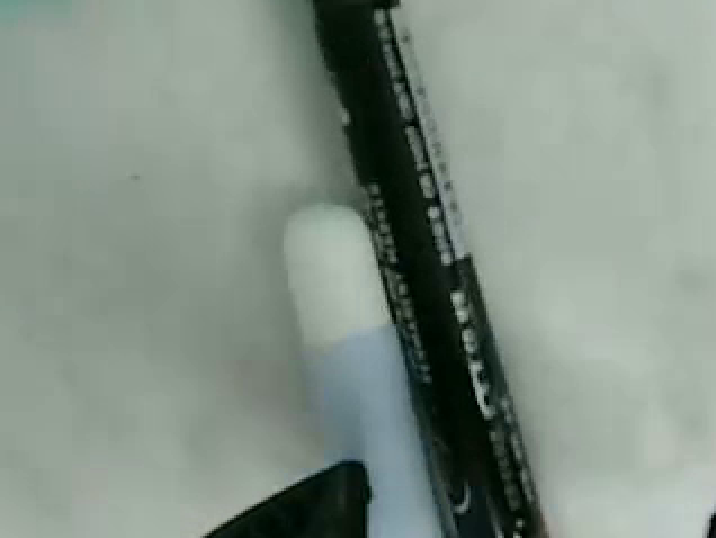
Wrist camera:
- Euclidean distance the surface at (156, 55) to the surface at (221, 178) (centimeters): 1.8
- the surface at (305, 521)/the surface at (221, 178) farther from lens: surface at (221, 178)
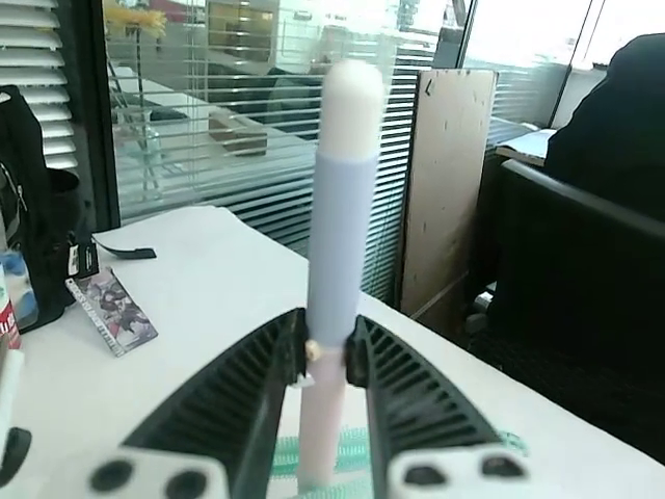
- Euclidean distance the surface at (234, 293) to the surface at (590, 431) (centimeters): 44.4
- the surface at (31, 254)/the surface at (618, 127) farther from lens: surface at (618, 127)
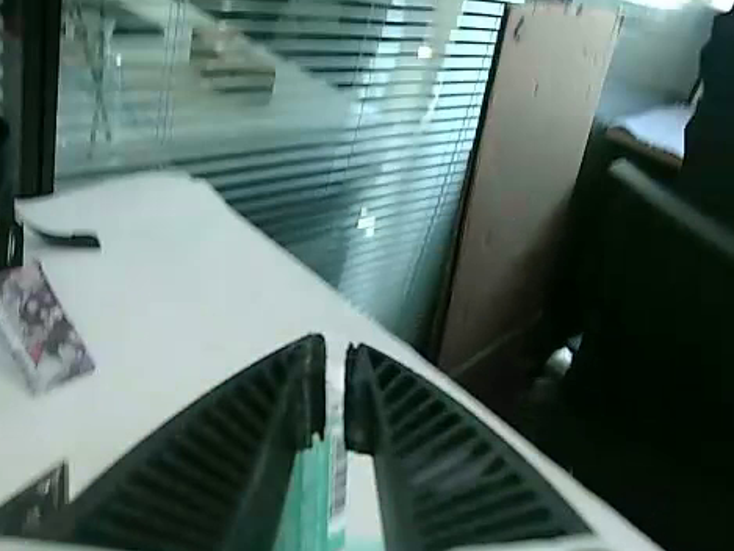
- Euclidean distance the surface at (302, 93) to the surface at (331, 66) (centimeters): 5.9
- the surface at (694, 260)/the surface at (115, 360) farther from lens: surface at (694, 260)
